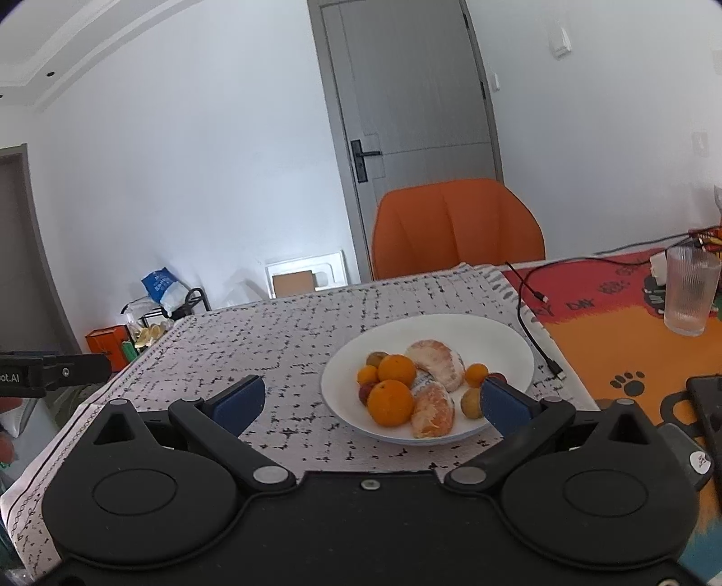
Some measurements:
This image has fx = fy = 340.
Suppose the white plate at pixel [485, 341] gets bumped rightward in the photo. Does that move it toward the centre?
no

If I poke the white plate at pixel [485, 341] on its right side, will it slide toward the centre of the photo?
yes

